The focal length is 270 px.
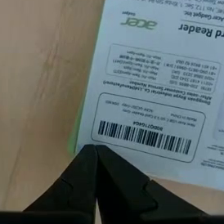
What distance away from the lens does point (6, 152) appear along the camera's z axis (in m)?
0.10

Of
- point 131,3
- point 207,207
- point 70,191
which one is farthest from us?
point 207,207

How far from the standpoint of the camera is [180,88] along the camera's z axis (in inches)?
3.86

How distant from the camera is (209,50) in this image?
0.10 metres

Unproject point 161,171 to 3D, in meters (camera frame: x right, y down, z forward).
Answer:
(0.017, 0.022, 0.100)

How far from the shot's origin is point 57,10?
0.10 m

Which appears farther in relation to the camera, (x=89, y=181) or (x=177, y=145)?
(x=177, y=145)

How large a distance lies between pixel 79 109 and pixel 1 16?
49 millimetres

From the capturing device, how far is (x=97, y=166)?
0.282 ft

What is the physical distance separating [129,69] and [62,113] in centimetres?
3.2

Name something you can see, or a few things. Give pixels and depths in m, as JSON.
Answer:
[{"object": "white card reader box", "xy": [199, 85], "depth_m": 0.100}]

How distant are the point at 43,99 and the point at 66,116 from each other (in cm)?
1.2

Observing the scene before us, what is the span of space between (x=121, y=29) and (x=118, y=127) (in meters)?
0.03

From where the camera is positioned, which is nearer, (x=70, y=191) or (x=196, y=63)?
(x=70, y=191)

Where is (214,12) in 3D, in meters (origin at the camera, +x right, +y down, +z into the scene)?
(0.035, -0.034, 0.099)

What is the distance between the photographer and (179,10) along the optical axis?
97mm

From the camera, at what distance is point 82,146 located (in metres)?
0.10

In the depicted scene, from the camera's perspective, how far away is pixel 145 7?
0.09 metres
